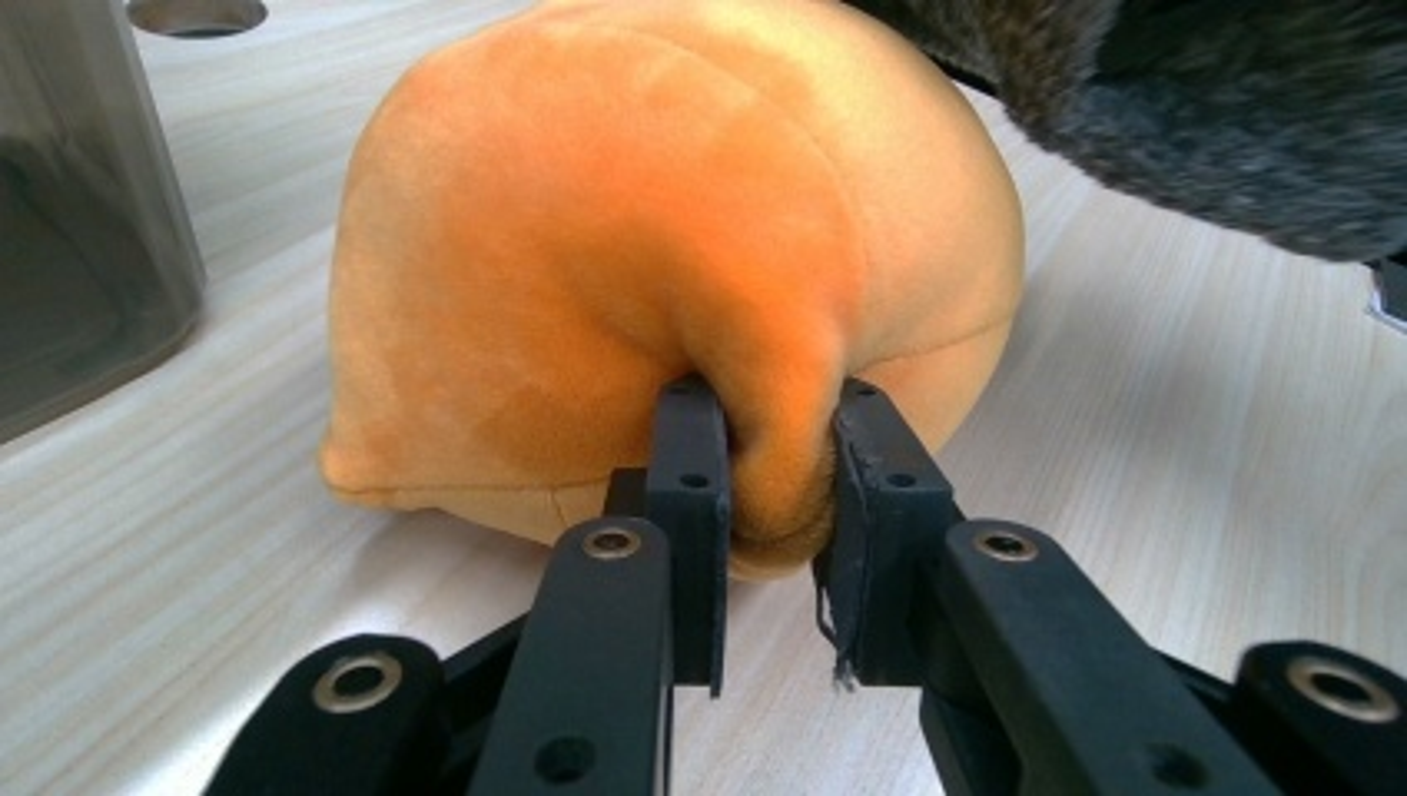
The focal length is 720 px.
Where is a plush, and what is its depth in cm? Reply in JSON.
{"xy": [665, 283], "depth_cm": 9.2}
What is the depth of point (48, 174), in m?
0.134
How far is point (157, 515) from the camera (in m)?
0.151
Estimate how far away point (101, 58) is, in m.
0.132
